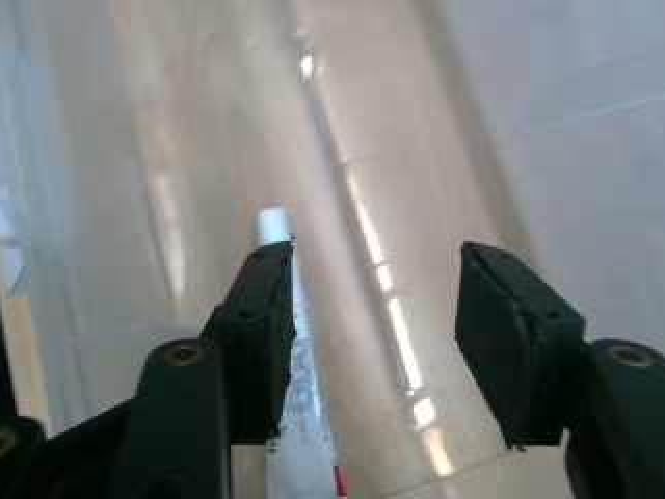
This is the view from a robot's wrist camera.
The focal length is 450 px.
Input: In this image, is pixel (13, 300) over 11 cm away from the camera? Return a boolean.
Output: True
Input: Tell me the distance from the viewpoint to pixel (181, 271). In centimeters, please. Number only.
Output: 21
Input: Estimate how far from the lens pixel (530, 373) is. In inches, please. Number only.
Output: 3
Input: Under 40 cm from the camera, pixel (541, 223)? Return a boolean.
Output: True
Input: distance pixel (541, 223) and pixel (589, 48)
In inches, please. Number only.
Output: 4
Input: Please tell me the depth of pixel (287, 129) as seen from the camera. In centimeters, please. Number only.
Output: 23
